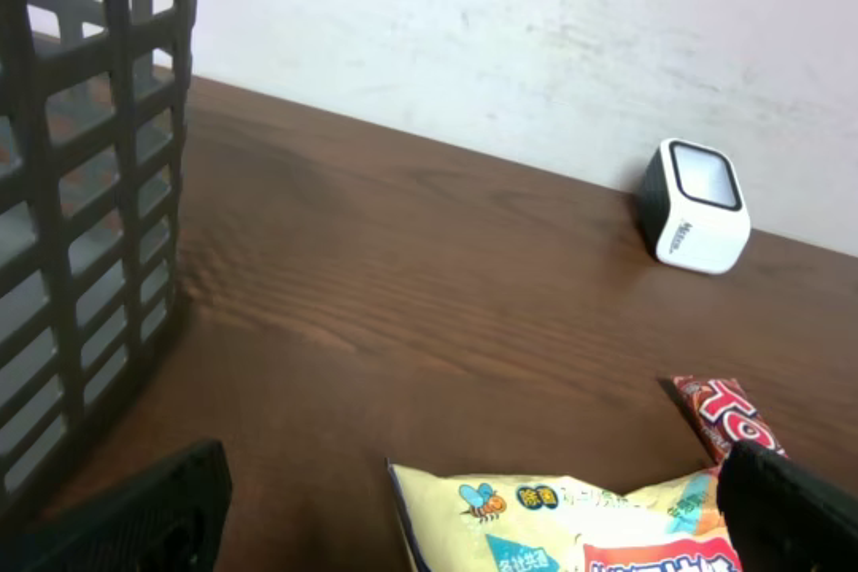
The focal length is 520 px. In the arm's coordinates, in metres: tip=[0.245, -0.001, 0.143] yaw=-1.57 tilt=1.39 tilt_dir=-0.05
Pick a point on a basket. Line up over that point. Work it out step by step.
Basket: at (73, 64)
Spot straight below the gripper: below the image
Gap right in the image ≈ -0.109 m
Gap up in the image ≈ 0.078 m
Image right, in the arm's axes = (cos(yaw), sin(yaw)) = (cos(-1.57), sin(-1.57)) = (0.001, -1.000)
Image up, in the arm's axes = (-sin(yaw), cos(yaw)) = (1.000, 0.001)
Move = gap right × image right + gap up × image up = -0.109 × (0.001, -1.000) + 0.078 × (1.000, 0.001) = (0.078, 0.109) m
Target = tip + move = (0.245, -0.001) + (0.078, 0.109) = (0.323, 0.108) m
Length of the move = √(0.078² + 0.109²) = 0.134 m
Already lined up (within 0.02 m)? 0.134 ≥ 0.02, so no
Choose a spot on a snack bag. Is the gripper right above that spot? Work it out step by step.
Snack bag: at (726, 420)
Spot straight below the gripper: below the image
Gap right in the image ≈ 0.203 m
Gap up in the image ≈ 0.154 m
Image right, in the arm's axes = (cos(yaw), sin(yaw)) = (cos(-1.57), sin(-1.57)) = (0.001, -1.000)
Image up, in the arm's axes = (-sin(yaw), cos(yaw)) = (1.000, 0.001)
Move = gap right × image right + gap up × image up = 0.203 × (0.001, -1.000) + 0.154 × (1.000, 0.001) = (0.154, -0.203) m
Target = tip + move = (0.245, -0.001) + (0.154, -0.203) = (0.399, -0.204) m
Length of the move = √(0.154² + (-0.203)²) = 0.255 m
Lined up (within 0.02 m)? 0.255 ≥ 0.02, so no
